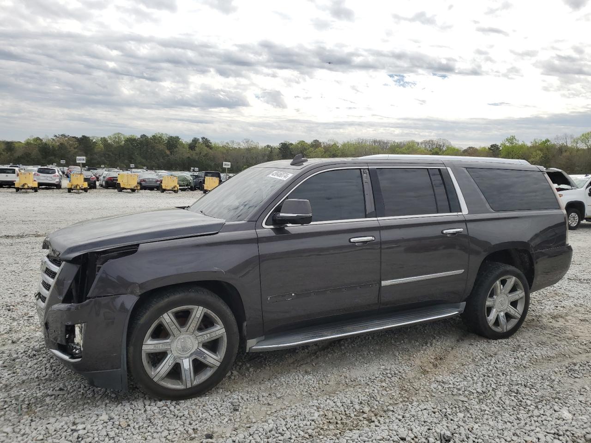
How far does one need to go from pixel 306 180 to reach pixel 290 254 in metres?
0.71

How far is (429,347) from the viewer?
4.58 meters

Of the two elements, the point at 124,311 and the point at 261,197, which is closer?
the point at 124,311

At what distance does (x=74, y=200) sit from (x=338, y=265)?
21.9m

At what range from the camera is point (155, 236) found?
334cm

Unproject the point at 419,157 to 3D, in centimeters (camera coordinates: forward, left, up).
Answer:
(471, -130, 67)

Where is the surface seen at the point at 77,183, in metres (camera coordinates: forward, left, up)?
(28.73, 13.93, 2.40)

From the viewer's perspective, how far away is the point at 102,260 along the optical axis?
3145 millimetres

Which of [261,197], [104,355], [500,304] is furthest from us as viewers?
[500,304]

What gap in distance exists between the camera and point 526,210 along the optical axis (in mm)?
5043

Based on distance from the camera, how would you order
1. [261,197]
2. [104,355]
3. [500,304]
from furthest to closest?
1. [500,304]
2. [261,197]
3. [104,355]

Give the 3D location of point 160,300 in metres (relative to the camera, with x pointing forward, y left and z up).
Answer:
(3.24, 0.97, -0.57)

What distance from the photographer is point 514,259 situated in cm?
509

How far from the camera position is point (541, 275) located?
509 cm

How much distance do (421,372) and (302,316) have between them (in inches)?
48.2

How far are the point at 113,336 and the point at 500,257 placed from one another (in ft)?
13.4

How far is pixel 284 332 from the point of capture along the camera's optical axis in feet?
12.4

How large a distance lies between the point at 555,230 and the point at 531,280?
0.64 m

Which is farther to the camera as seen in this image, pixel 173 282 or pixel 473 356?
pixel 473 356

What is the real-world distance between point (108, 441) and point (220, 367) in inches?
35.5

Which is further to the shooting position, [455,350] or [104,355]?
[455,350]

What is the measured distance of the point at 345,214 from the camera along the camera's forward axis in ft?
13.1

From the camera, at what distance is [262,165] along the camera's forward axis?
474 centimetres
